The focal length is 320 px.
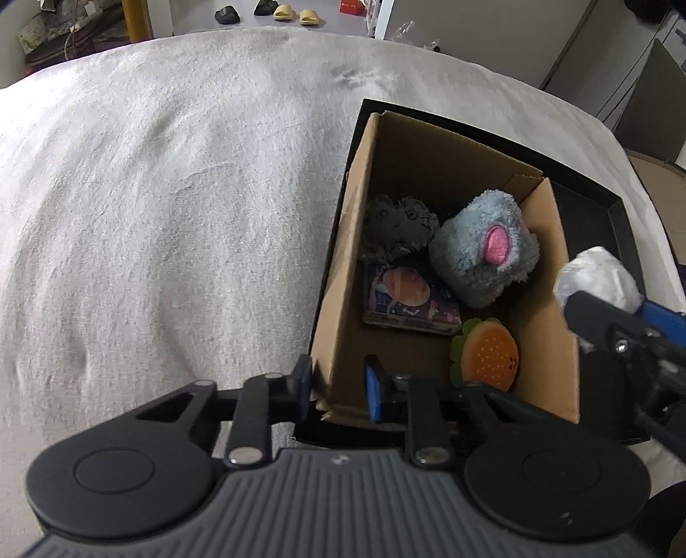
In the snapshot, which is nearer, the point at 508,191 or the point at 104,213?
the point at 508,191

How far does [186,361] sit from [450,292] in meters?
0.194

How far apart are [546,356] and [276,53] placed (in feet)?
1.651

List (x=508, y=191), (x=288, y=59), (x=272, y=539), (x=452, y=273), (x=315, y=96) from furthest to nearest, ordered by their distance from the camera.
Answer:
(x=288, y=59), (x=315, y=96), (x=508, y=191), (x=452, y=273), (x=272, y=539)

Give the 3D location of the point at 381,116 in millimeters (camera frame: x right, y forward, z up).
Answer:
(28, 190, 113)

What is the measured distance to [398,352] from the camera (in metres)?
0.207

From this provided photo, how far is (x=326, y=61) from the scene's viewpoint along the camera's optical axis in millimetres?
385

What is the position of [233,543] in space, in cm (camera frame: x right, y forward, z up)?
(-1.7, 3.6, -4.0)

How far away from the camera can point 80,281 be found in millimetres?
213

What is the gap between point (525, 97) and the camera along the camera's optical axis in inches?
17.04

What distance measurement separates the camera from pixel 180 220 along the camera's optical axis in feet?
0.813

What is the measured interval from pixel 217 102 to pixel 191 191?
0.492ft

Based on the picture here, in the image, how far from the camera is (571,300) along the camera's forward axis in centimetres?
10.6

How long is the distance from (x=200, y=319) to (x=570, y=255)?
37.0 cm

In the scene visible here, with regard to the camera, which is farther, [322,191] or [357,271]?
[322,191]

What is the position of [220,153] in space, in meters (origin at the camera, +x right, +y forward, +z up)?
(-0.120, 0.286, 0.133)

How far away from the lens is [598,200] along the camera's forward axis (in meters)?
0.326

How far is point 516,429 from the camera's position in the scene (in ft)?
0.210

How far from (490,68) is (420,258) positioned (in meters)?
1.504

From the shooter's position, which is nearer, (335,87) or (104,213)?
(104,213)

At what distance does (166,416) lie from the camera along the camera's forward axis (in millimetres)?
77

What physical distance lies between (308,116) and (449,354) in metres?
0.284

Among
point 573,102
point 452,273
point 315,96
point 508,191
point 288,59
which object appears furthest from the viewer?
point 573,102
